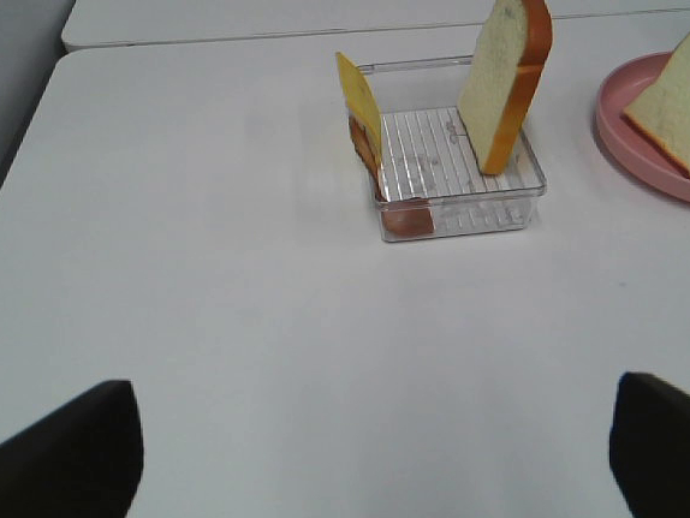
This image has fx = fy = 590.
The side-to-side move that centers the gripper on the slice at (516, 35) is 11.4 centimeters to the right.
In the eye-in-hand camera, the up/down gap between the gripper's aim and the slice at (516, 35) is 7.2 centimeters up.
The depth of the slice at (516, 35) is 46.2 centimeters.
